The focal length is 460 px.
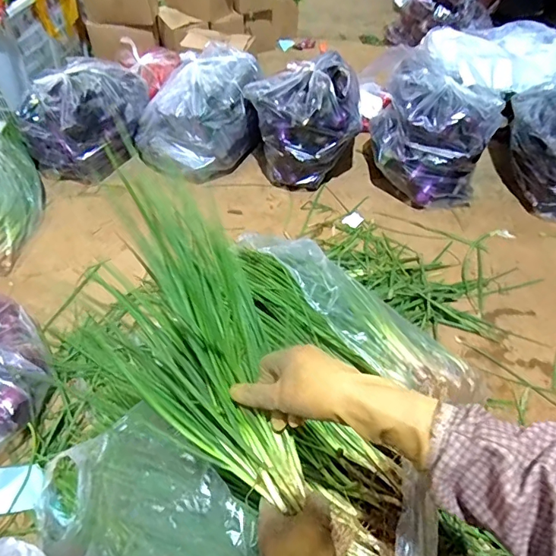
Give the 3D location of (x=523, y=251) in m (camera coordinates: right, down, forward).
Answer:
(0.646, -0.071, 1.197)

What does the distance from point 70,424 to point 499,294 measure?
0.984 metres

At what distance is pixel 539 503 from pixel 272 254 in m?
0.473

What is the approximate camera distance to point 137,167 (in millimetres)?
1407

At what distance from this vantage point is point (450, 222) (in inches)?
50.13

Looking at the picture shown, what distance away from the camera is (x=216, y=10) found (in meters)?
1.832

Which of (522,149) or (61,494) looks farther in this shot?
(522,149)

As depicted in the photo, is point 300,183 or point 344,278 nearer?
point 344,278

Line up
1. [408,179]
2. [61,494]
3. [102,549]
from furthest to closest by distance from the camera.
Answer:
1. [408,179]
2. [61,494]
3. [102,549]

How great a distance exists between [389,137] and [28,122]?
1.028 m

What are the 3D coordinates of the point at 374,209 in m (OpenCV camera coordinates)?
(0.277, -0.198, 1.311)

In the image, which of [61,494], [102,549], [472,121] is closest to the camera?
[102,549]

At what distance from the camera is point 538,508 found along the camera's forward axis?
0.319 m

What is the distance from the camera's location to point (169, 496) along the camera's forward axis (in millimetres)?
558

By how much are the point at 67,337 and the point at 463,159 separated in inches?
42.11

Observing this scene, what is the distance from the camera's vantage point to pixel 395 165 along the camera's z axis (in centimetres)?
128.2

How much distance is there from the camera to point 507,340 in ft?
3.327

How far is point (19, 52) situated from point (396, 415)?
168.0cm

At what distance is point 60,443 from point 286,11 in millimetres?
1933

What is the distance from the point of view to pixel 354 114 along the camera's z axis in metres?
1.264

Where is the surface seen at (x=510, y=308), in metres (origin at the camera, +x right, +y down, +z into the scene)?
(0.546, 0.071, 1.072)

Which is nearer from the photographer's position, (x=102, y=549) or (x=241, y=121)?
(x=102, y=549)

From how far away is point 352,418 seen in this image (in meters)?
0.380
